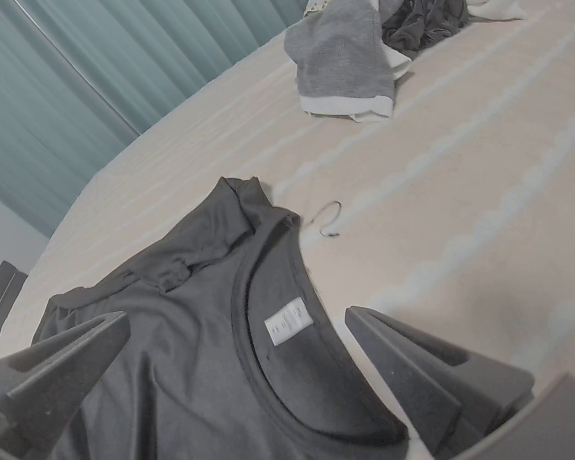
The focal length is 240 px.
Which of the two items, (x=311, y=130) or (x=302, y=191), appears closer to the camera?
(x=302, y=191)

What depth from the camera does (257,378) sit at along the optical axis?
147mm

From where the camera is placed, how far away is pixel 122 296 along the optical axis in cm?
25.3

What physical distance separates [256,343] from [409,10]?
0.453 meters

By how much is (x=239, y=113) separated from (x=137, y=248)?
0.335m

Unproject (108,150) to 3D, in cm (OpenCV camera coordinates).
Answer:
(-126.7, -55.1, 131.1)

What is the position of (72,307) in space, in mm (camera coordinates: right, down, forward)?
(-333, 141, 276)

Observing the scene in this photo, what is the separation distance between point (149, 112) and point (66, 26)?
0.798 metres

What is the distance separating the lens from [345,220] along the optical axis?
0.195 m

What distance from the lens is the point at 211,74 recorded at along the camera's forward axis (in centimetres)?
119.8

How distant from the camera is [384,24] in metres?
0.259

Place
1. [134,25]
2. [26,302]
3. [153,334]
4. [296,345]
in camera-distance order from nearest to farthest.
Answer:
[296,345], [153,334], [26,302], [134,25]

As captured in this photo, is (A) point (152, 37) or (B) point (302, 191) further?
(A) point (152, 37)

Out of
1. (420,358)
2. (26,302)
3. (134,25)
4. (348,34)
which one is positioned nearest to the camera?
(420,358)

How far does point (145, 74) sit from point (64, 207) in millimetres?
1473

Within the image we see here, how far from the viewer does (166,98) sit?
121.5cm

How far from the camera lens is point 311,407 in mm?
127

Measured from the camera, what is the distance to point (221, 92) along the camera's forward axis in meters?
0.674

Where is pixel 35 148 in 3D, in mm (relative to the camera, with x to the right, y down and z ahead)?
(-1893, -569, 1079)

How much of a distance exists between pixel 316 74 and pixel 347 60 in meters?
0.046

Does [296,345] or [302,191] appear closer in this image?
[296,345]

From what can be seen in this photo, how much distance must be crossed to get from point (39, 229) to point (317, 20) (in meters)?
2.858

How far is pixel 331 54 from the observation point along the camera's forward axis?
246 mm
